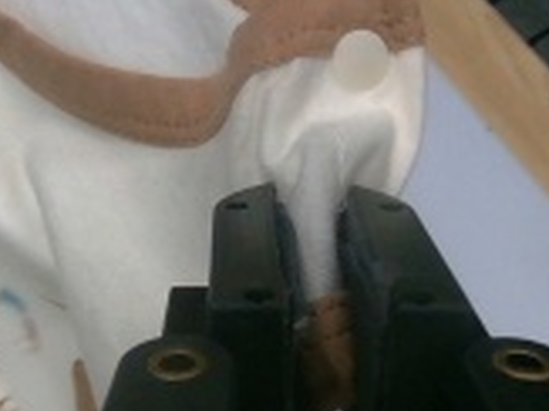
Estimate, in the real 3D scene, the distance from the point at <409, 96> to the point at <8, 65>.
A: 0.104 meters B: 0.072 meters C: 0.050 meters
B: 0.072 meters
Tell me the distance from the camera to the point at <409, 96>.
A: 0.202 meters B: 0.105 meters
B: 0.105 meters
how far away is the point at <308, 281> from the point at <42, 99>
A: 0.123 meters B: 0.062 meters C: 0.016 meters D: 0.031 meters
B: 0.062 meters
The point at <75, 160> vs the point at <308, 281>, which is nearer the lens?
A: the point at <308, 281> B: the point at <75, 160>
A: the point at <308, 281>
